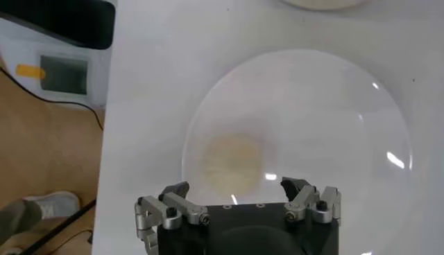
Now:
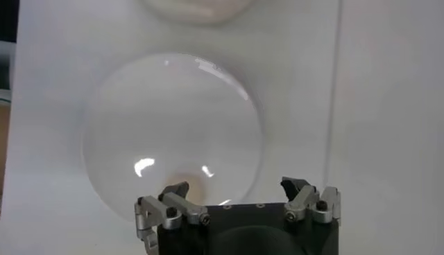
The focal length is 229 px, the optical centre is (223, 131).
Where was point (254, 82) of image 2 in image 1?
[396, 89]
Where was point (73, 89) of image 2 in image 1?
[171, 101]
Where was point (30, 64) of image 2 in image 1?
[127, 72]
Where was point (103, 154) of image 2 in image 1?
[205, 182]
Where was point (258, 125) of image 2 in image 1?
[401, 147]
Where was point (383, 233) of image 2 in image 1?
out of view
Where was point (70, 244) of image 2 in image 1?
out of view
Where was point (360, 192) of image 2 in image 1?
out of view
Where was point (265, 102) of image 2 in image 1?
[410, 116]
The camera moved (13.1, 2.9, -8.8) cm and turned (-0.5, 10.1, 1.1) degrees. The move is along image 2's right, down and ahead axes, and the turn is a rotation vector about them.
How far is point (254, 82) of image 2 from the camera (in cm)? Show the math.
In image 1: (396, 89)
Lens distortion: small
Corrected for the turn = (396, 89) rotated by (0.5, -10.1, -1.1) degrees = (339, 89)
Parallax in x = 339 - 254 = 85 px
Pixels from centre = 339 - 223 = 116 px
Depth = (focal length * move right - pixels from centre * move ahead) / parallax = (229 * 13.1 - 116 * (-8.8)) / 85 = (2999.9 - (-1020.8)) / 85 = 4020.7 / 85 = 47.3 cm
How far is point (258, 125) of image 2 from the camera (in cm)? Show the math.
In image 1: (401, 147)
Lens distortion: small
Corrected for the turn = (401, 147) rotated by (0.5, -10.1, -1.1) degrees = (344, 141)
Parallax in x = 344 - 258 = 86 px
Pixels from centre = 344 - 223 = 121 px
Depth = (focal length * move right - pixels from centre * move ahead) / parallax = (229 * 13.1 - 121 * (-8.8)) / 86 = (2999.9 - (-1064.8)) / 86 = 4064.7 / 86 = 47.3 cm
